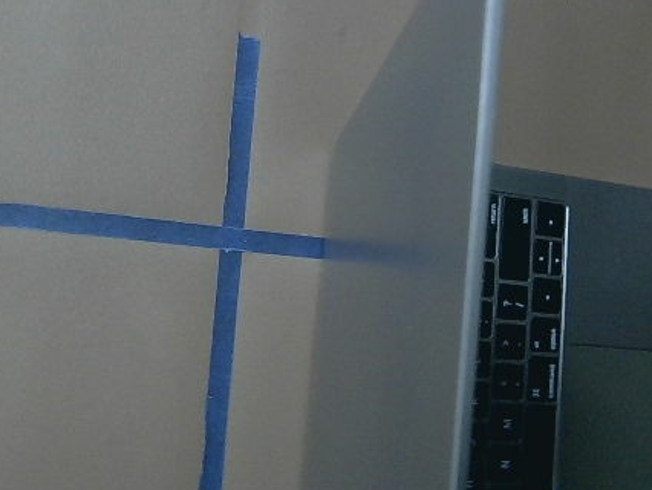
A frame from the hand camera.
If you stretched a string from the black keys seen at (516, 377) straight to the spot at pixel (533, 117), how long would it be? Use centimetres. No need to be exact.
13 centimetres

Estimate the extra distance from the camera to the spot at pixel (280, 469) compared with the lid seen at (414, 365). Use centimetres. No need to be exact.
14 centimetres

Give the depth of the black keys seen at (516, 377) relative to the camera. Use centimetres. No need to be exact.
32 centimetres

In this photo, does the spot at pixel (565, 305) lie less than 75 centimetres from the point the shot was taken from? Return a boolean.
True

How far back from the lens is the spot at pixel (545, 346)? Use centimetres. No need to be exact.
33 centimetres

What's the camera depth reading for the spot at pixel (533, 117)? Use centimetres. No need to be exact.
36 centimetres

